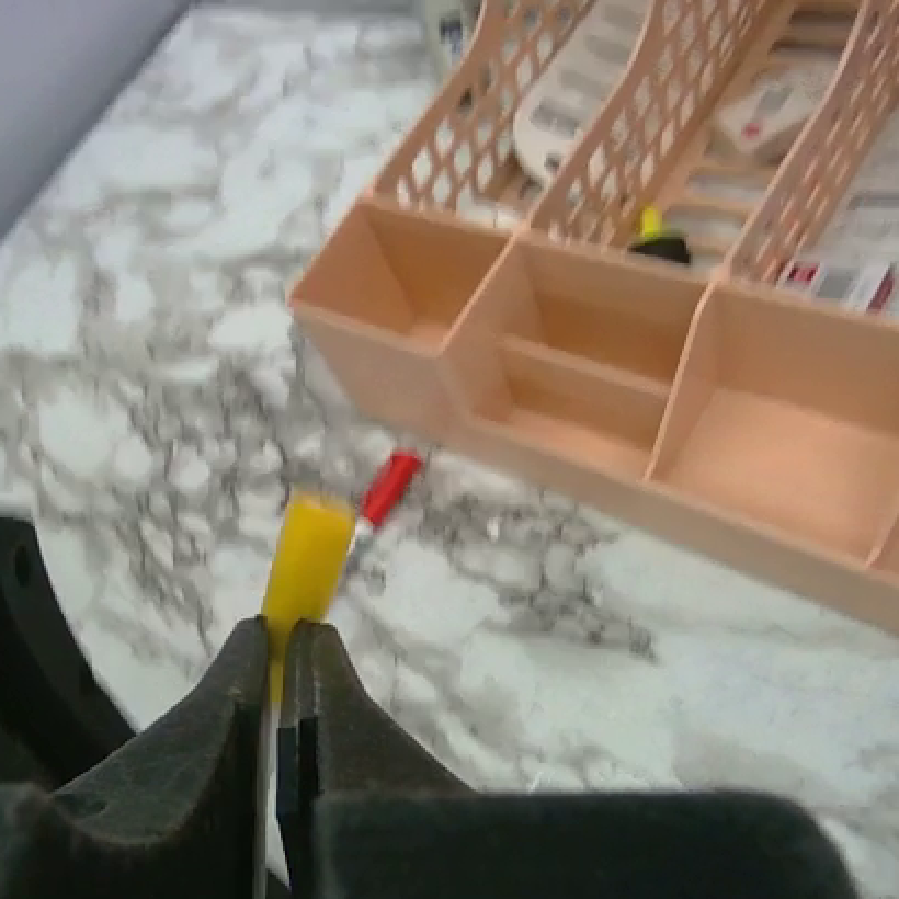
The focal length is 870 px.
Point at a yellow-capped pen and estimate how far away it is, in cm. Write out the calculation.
Pixel: (316, 527)
Opposite edges: (266, 593), (328, 608)
Size in the image = sqrt((328 - 266)**2 + (608 - 593)**2) = 64 px
Physical size ~ 1.1 cm
Distance from the camera = focal length * physical size / size in the image = 870 * 1.1 / 64 = 15.0 cm
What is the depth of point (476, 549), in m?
0.388
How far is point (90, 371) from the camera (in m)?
0.541
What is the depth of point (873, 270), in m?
0.339
